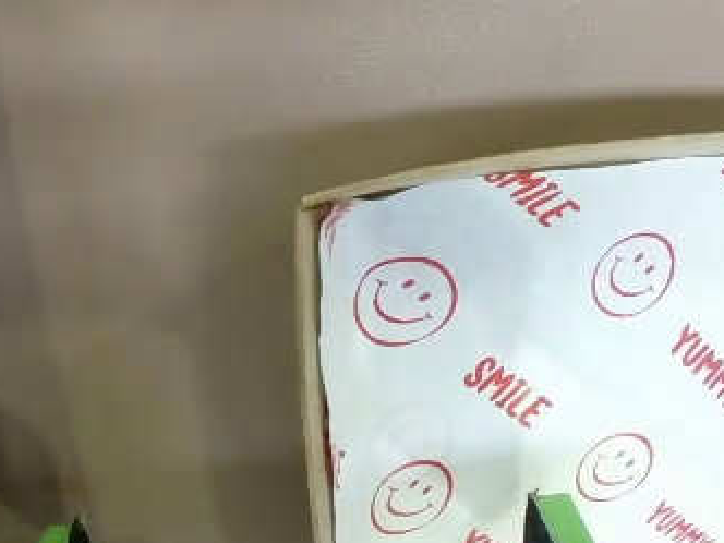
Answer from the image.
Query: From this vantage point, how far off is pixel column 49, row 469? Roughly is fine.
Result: Roughly 0.15 m from the viewpoint.
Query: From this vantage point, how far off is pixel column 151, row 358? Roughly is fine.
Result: Roughly 0.14 m from the viewpoint.
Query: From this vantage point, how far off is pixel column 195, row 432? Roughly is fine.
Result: Roughly 0.15 m from the viewpoint.
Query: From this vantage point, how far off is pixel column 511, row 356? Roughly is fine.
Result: Roughly 0.15 m from the viewpoint.
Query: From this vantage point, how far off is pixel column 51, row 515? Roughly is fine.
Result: Roughly 0.15 m from the viewpoint.
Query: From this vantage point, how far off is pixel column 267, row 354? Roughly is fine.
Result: Roughly 0.15 m from the viewpoint.
